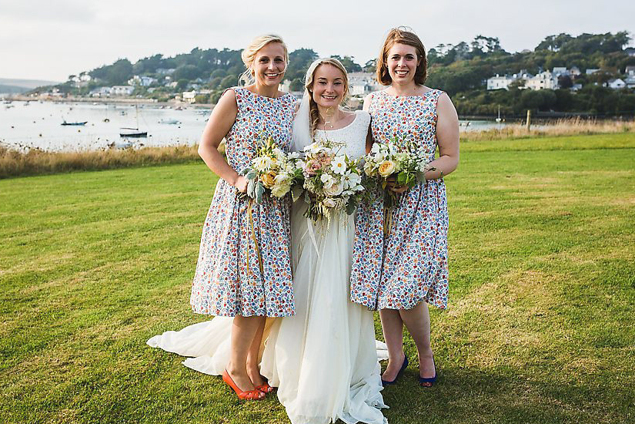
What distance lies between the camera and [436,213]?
3.91 metres

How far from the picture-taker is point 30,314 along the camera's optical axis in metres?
5.43

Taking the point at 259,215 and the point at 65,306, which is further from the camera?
the point at 65,306

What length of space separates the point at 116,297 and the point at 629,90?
54.9m

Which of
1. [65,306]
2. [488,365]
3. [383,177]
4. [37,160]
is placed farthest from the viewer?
[37,160]

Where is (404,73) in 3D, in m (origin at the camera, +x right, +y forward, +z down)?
(0.59, 3.88, -0.94)

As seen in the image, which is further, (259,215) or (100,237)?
(100,237)

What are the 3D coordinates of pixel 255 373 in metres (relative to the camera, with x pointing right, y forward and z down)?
(-0.45, 4.13, 1.17)

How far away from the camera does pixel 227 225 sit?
3.85 metres

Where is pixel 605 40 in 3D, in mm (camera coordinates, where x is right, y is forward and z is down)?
(38873, 77305, -23138)

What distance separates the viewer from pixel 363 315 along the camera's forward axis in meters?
4.09

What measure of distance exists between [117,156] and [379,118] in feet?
49.9

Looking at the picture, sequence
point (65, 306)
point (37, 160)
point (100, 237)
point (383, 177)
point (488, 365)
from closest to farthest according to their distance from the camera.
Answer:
point (383, 177) < point (488, 365) < point (65, 306) < point (100, 237) < point (37, 160)

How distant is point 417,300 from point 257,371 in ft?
4.19

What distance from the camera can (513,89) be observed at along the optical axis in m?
48.7

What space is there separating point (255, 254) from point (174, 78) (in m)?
58.5

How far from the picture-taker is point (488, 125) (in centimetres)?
3067

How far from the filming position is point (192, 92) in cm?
4299

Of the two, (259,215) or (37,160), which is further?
(37,160)

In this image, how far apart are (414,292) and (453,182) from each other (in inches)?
363

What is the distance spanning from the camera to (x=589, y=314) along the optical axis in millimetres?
5291

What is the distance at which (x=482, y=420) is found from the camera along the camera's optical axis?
363cm

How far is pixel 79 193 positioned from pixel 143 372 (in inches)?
351
